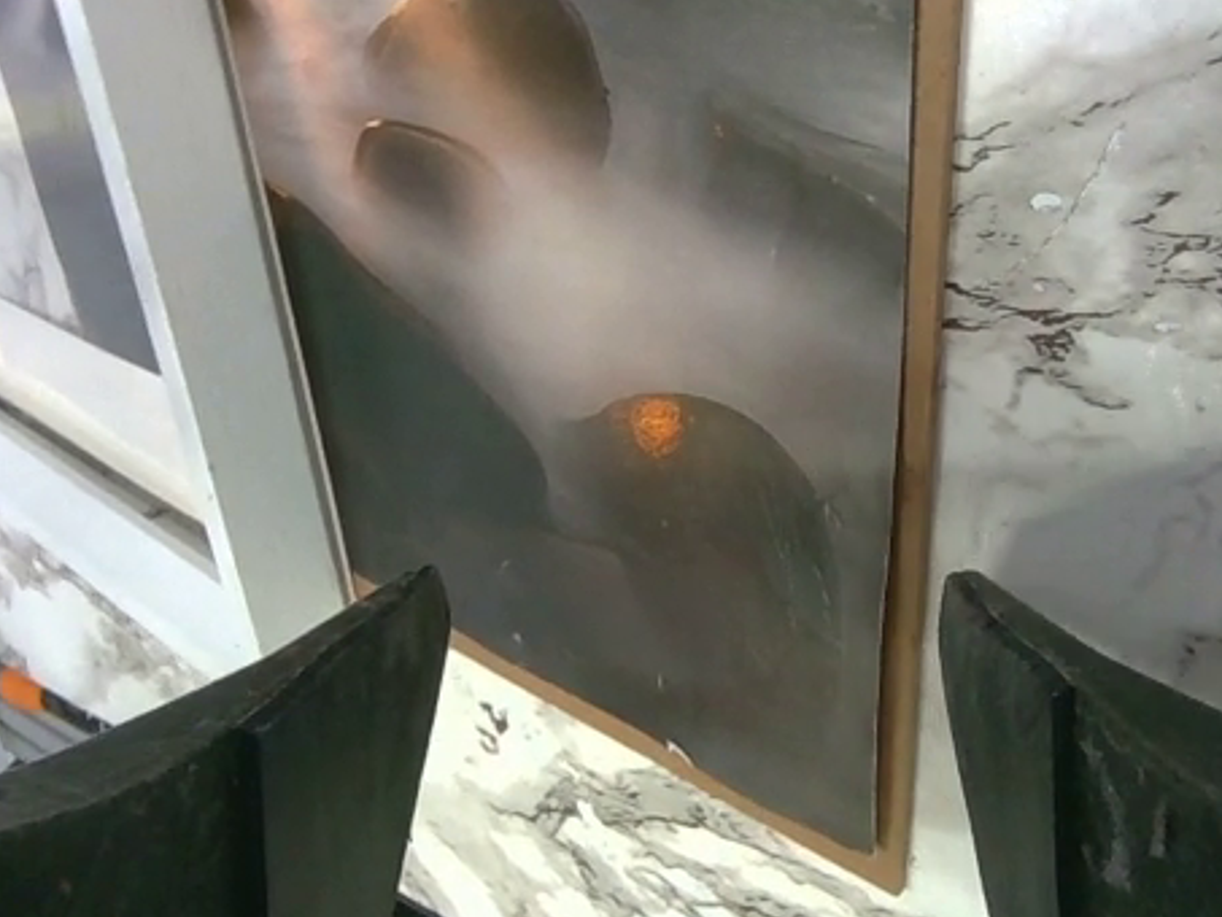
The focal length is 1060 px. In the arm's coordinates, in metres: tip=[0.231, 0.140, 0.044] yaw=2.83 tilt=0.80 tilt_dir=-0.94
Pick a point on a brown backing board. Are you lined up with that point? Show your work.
Brown backing board: at (940, 20)
Spot straight below the gripper: (804, 523)
Offset right in the picture ≈ 0.020 m
Offset up in the picture ≈ 0.075 m
Picture right, in the arm's axes = (cos(yaw), sin(yaw)) = (cos(2.83), sin(2.83)) = (-0.952, 0.307)
Picture up, in the arm's axes = (-sin(yaw), cos(yaw)) = (-0.307, -0.952)
Move = offset right × picture right + offset up × picture up = 0.020 × (-0.952, 0.307) + 0.075 × (-0.307, -0.952) = (-0.042, -0.065) m
Target = tip + move = (0.231, 0.140) + (-0.042, -0.065) = (0.189, 0.075) m
Length of the move = √((-0.042)² + (-0.065)²) = 0.077 m
Lined up (within 0.02 m)? 0.077 ≥ 0.02, so no
